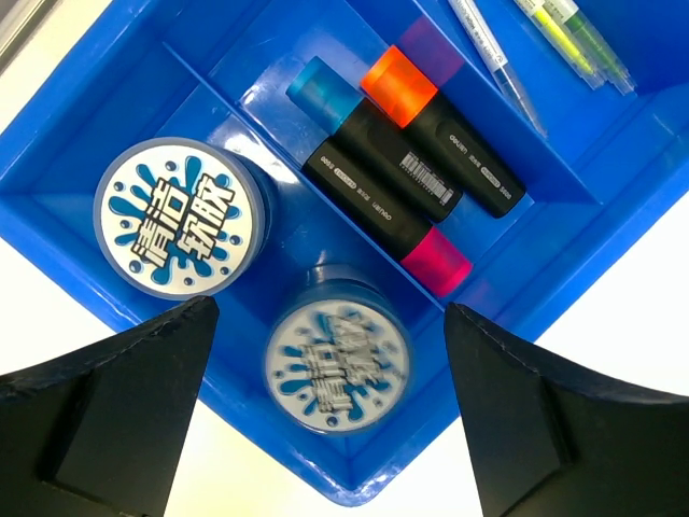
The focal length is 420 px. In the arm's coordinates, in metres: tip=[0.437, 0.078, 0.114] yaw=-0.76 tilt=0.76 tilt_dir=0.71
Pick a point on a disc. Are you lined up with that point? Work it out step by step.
Disc: at (337, 366)
Spot straight below the gripper: (324, 295)
Error right in the image: about 0.005 m
Error up in the image: about -0.030 m
Image right, in the arm's axes = (cos(yaw), sin(yaw)) = (cos(-0.76), sin(-0.76)) = (0.725, -0.689)
Image up, in the arm's axes = (-sin(yaw), cos(yaw)) = (0.689, 0.725)
Move = error right * image right + error up * image up = 0.005 * (0.725, -0.689) + (-0.030) * (0.689, 0.725) = (-0.017, -0.025) m
Target = tip + move = (0.437, 0.078) + (-0.017, -0.025) = (0.420, 0.053) m
Distance to move = sqrt((-0.017)^2 + (-0.025)^2) = 0.030 m
Lined up (within 0.02 m)? 0.030 >= 0.02, so no
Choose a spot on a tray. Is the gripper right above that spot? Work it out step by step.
Tray: at (108, 65)
Spot straight below the gripper: (324, 295)
Error right in the image: about -0.076 m
Error up in the image: about 0.086 m
Image right, in the arm's axes = (cos(yaw), sin(yaw)) = (cos(-0.76), sin(-0.76)) = (0.725, -0.689)
Image up, in the arm's axes = (-sin(yaw), cos(yaw)) = (0.689, 0.725)
Move = error right * image right + error up * image up = -0.076 * (0.725, -0.689) + 0.086 * (0.689, 0.725) = (0.004, 0.115) m
Target = tip + move = (0.437, 0.078) + (0.004, 0.115) = (0.441, 0.193) m
Distance to move = sqrt(0.004^2 + 0.115^2) = 0.115 m
Lined up (within 0.02 m)? 0.115 >= 0.02, so no
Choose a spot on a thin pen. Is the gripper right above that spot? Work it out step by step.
Thin pen: at (501, 70)
Spot straight below the gripper: (324, 295)
Error right in the image: about 0.096 m
Error up in the image: about 0.109 m
Image right, in the arm's axes = (cos(yaw), sin(yaw)) = (cos(-0.76), sin(-0.76)) = (0.725, -0.689)
Image up, in the arm's axes = (-sin(yaw), cos(yaw)) = (0.689, 0.725)
Move = error right * image right + error up * image up = 0.096 * (0.725, -0.689) + 0.109 * (0.689, 0.725) = (0.145, 0.013) m
Target = tip + move = (0.437, 0.078) + (0.145, 0.013) = (0.582, 0.091) m
Distance to move = sqrt(0.145^2 + 0.013^2) = 0.146 m
Lined up (within 0.02 m)? 0.146 >= 0.02, so no
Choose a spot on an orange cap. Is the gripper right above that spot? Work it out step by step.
Orange cap: at (401, 88)
Spot straight below the gripper: (324, 295)
Error right in the image: about 0.041 m
Error up in the image: about 0.097 m
Image right, in the arm's axes = (cos(yaw), sin(yaw)) = (cos(-0.76), sin(-0.76)) = (0.725, -0.689)
Image up, in the arm's axes = (-sin(yaw), cos(yaw)) = (0.689, 0.725)
Move = error right * image right + error up * image up = 0.041 * (0.725, -0.689) + 0.097 * (0.689, 0.725) = (0.097, 0.042) m
Target = tip + move = (0.437, 0.078) + (0.097, 0.042) = (0.534, 0.120) m
Distance to move = sqrt(0.097^2 + 0.042^2) = 0.106 m
Lined up (within 0.02 m)? 0.106 >= 0.02, so no
